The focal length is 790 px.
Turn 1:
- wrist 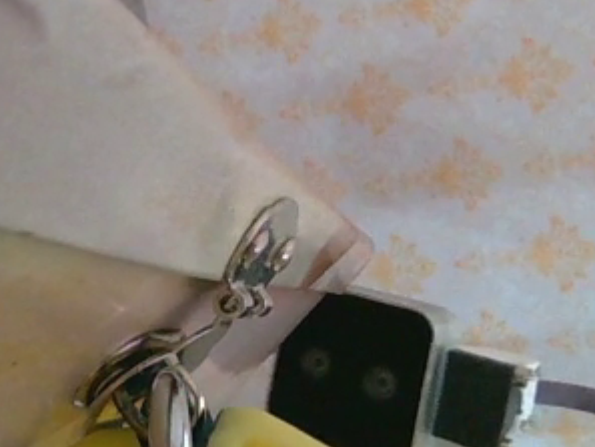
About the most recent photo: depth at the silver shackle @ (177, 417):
8.0 cm.
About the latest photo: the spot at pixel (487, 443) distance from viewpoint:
20.6 cm.
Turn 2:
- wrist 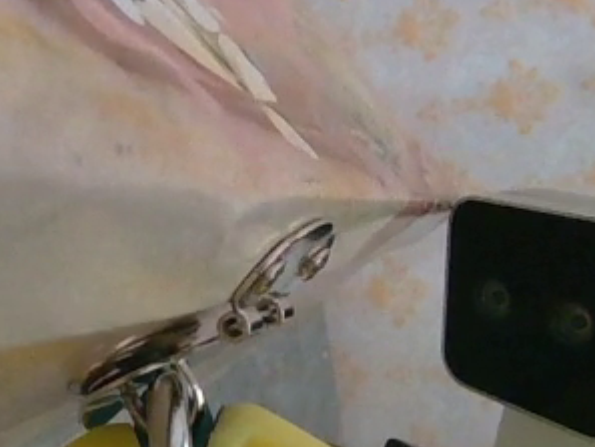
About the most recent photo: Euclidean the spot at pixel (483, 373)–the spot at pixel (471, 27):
52.1 cm.
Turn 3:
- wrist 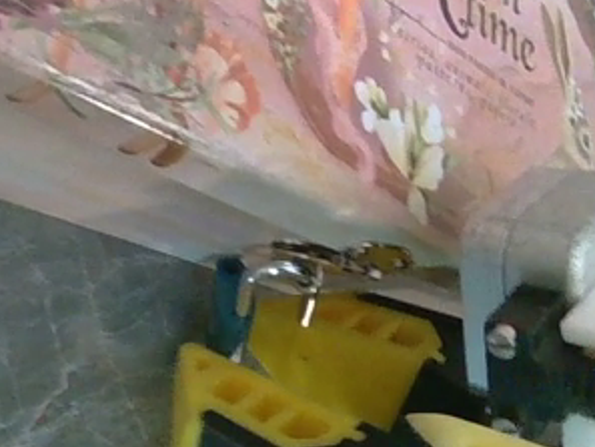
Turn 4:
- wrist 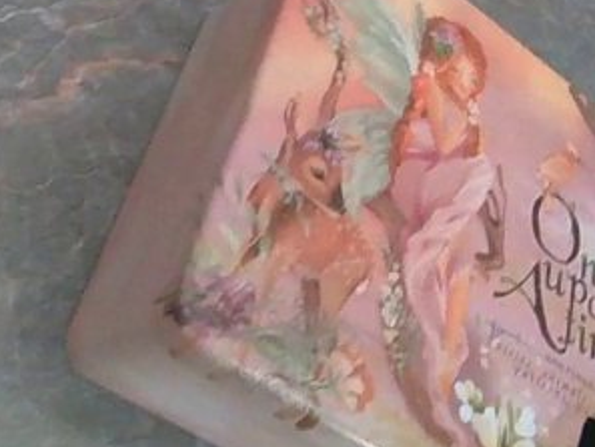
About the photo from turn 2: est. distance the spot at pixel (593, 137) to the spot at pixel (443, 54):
12.9 cm.
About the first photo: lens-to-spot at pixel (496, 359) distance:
21.0 cm.
